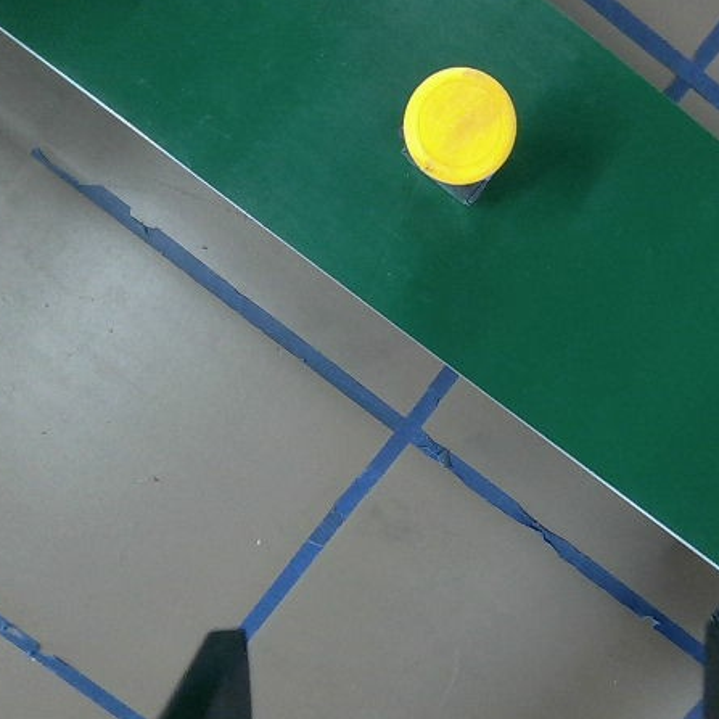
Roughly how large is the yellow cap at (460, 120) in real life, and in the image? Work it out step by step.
Actual span ≈ 3.8 cm
Edges: (460, 68), (460, 184)
Apparent span = 184 − 68 = 116 px
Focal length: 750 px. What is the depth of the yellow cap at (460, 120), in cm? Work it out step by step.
Depth = focal length × actual span / apparent span = 750 × 3.8 / 116 = 24.6 cm
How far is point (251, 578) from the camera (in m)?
0.43
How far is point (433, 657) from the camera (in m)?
0.44
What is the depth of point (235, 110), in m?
0.33
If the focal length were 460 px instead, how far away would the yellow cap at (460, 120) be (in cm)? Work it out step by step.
Depth = focal length × actual span / apparent span = 460 × 3.8 / 116 = 15.1 cm
